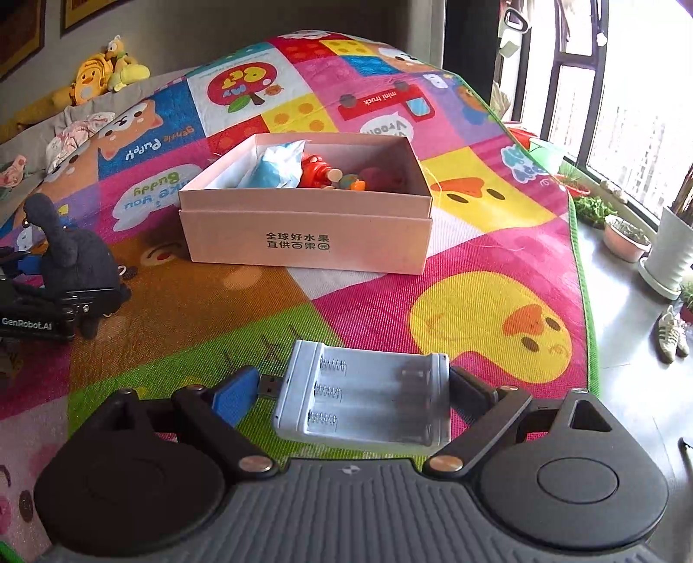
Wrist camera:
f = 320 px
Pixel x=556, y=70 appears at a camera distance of 2.09 meters.
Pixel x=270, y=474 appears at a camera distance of 0.05 meters.
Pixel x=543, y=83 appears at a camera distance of 2.36 meters.
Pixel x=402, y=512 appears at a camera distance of 0.04 meters.
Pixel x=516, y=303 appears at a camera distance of 0.23 meters.
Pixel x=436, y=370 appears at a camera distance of 0.12 meters.
